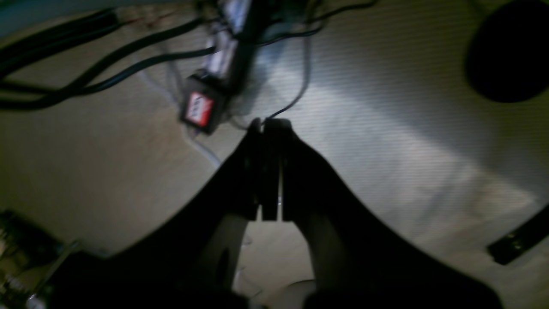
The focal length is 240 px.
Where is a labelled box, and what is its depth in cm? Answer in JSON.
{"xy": [199, 109], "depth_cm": 53.2}
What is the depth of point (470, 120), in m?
0.488
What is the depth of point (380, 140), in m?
0.548
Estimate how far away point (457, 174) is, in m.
0.556
